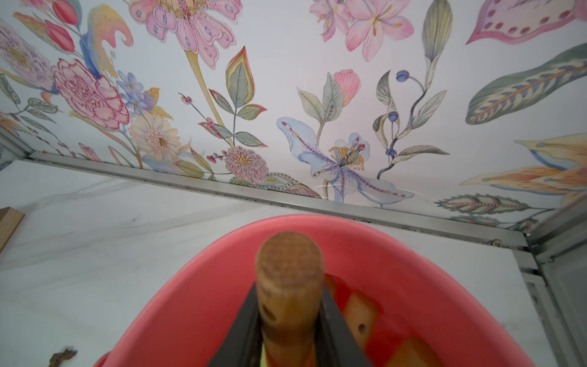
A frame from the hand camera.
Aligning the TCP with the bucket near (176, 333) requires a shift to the left.
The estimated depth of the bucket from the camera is 13 centimetres.
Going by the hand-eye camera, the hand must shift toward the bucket down.
